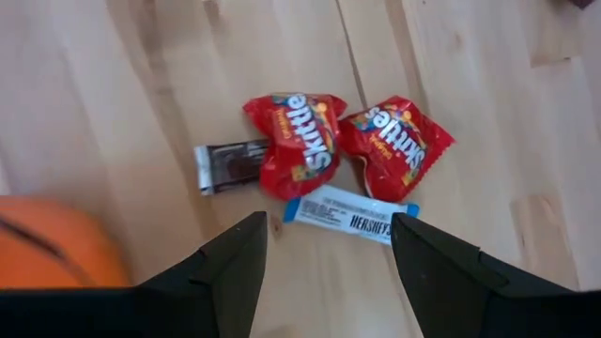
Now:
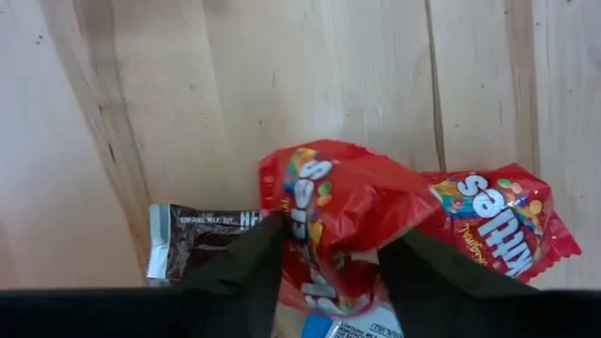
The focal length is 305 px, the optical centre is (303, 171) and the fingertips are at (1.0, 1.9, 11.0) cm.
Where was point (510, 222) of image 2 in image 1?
[395, 126]
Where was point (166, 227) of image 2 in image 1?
[206, 158]
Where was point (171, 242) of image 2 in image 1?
[210, 166]
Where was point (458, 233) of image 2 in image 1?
[370, 140]
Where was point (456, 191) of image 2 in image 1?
[364, 117]
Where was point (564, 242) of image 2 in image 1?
[445, 138]
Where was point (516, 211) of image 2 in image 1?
[397, 119]
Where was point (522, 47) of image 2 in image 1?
[401, 30]
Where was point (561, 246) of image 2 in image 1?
[443, 141]
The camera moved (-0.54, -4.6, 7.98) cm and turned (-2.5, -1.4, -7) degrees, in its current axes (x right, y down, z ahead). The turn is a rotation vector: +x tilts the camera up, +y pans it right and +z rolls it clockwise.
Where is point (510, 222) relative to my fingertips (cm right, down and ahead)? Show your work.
Match in image 1: (395, 126)
Lens distortion: small
With the camera's turn undone = (395, 126) rotated by (2.5, 1.4, 7) degrees = (410, 124)
Disparity in x = 410 - 510 = -100 px
Pixels from centre = 410 - 303 = 107 px
Depth = (focal length * move right - pixels from centre * move ahead) / disparity = (305 * (-0.54) - 107 * 7.98) / (-100) = (-164.7 - 853.86) / (-100) = -1018.56 / (-100) = 10.2 cm
Right of the camera = (x - centre x) * depth / focal length = (510 - 303) * 10.2 / 305 = 6.9 cm
Down from the camera = (y - centre y) * depth / focal length = (222 - 171) * 10.2 / 305 = 1.7 cm
Offset = (right, down, depth) - fingertips = (6.9, 1.7, 10.2) - (1.0, 1.9, 11.0) = (5.9, -0.2, -0.8) cm
If I closed now, would that point be between the fingertips? no
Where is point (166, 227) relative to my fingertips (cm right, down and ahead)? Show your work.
Match in image 1: (206, 158)
Lens distortion: small
With the camera's turn undone = (206, 158) rotated by (2.5, 1.4, 7) degrees = (217, 134)
Disparity in y = 134 - 227 = -93 px
Pixels from centre = 134 - 171 = -37 px
Depth = (focal length * move down - pixels from centre * move ahead) / disparity = (305 * (-4.6) - (-37) * 7.98) / (-93) = (-1403 - (-295.26)) / (-93) = -1107.74 / (-93) = 11.9 cm
Right of the camera = (x - centre x) * depth / focal length = (166 - 303) * 11.9 / 305 = -5.3 cm
Down from the camera = (y - centre y) * depth / focal length = (227 - 171) * 11.9 / 305 = 2.2 cm
Offset = (right, down, depth) - fingertips = (-5.3, 2.2, 11.9) - (1.0, 1.9, 11.0) = (-6.3, 0.3, 0.9) cm
If I closed now, would that point be between the fingertips? no
